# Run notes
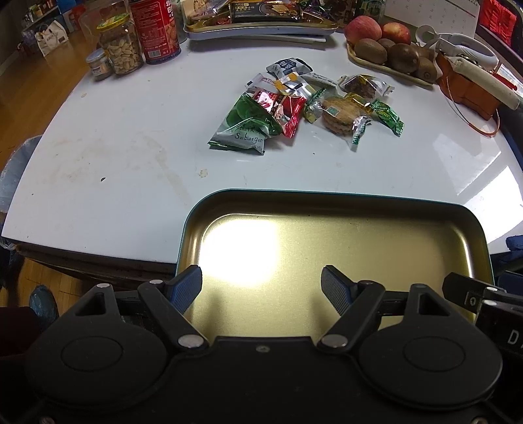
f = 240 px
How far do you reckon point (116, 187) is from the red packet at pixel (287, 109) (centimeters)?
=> About 22.3 centimeters.
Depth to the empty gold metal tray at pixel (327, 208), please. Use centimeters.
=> About 22.5 centimeters.
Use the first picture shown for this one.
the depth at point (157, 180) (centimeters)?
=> About 25.3 centimeters.
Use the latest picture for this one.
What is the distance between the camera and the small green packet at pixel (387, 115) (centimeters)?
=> About 28.6 centimeters.
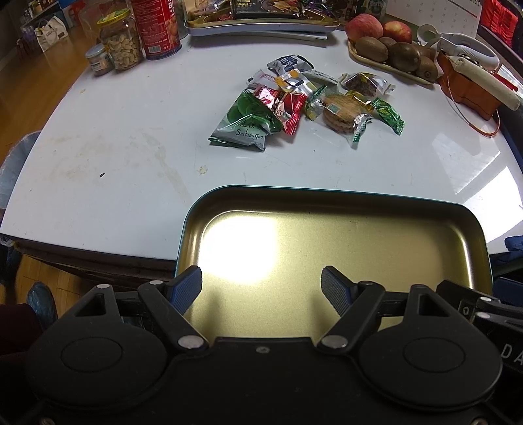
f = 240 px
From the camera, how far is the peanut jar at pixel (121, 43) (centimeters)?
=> About 29.9 centimeters.
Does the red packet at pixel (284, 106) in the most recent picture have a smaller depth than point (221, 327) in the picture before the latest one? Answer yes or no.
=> No.
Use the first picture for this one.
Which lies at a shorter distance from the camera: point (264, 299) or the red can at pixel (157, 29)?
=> Point (264, 299).
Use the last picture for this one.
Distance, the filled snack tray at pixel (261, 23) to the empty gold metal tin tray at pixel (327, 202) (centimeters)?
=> About 36.0 centimeters.
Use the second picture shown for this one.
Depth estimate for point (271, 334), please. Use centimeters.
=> About 18.4 centimeters.
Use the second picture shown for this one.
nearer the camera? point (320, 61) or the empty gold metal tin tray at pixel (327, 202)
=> The empty gold metal tin tray at pixel (327, 202).
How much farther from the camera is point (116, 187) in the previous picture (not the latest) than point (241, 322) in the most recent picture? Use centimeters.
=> 6.3 centimeters.
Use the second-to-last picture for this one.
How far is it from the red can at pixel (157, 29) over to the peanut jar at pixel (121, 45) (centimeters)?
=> About 7.1 centimeters.
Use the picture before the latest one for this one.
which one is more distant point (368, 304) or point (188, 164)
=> Point (188, 164).
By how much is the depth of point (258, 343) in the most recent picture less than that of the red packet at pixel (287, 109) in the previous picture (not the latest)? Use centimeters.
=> 20.9 centimeters.
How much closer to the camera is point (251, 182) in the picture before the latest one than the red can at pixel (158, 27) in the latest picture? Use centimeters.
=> 5.5 centimeters.
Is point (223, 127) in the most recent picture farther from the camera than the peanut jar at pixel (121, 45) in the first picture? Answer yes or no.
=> No.
